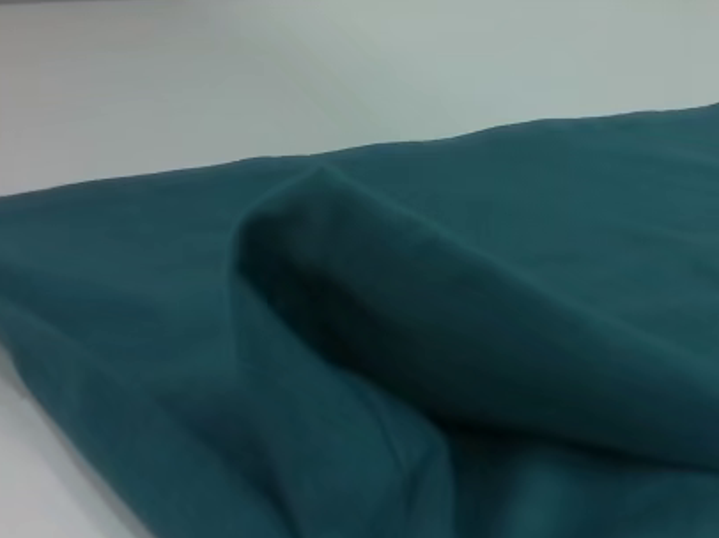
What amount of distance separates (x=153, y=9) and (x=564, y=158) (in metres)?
0.400

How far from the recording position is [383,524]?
27.3 cm

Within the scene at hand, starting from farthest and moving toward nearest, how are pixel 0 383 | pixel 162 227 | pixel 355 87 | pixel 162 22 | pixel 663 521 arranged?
pixel 162 22 > pixel 355 87 > pixel 162 227 > pixel 0 383 > pixel 663 521

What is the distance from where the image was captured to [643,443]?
1.001ft

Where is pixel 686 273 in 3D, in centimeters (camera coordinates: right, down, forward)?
(13.3, 0.2, 43.9)

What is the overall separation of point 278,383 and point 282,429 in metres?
0.018

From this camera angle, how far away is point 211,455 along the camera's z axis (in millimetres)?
303

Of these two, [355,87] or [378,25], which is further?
[378,25]

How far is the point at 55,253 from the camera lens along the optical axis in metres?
0.423

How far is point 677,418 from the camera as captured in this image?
0.987 ft

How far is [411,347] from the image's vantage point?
1.006 feet

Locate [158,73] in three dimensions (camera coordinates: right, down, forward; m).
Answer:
(-0.124, -0.120, 0.678)

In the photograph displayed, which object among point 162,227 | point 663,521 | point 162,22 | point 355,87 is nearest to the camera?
point 663,521

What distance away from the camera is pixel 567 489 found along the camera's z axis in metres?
0.297

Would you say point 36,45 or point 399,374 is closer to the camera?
point 399,374

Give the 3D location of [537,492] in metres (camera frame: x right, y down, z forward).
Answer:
(0.049, 0.061, 0.292)

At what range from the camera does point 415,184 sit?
1.690 feet

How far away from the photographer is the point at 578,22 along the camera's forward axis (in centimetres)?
87.6

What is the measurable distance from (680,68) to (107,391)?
1.811ft

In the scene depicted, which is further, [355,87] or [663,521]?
[355,87]

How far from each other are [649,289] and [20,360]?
236 mm

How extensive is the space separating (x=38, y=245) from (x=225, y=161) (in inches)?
5.20

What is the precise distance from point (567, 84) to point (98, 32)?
32.2 cm
